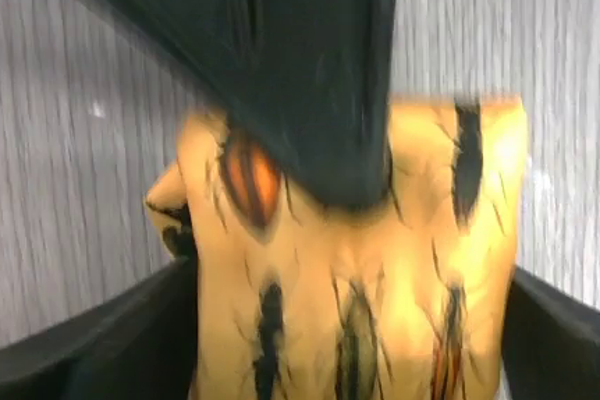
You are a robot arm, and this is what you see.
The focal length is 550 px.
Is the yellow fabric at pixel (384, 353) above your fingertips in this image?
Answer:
no
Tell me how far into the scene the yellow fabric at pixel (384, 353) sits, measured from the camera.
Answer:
10.6 cm
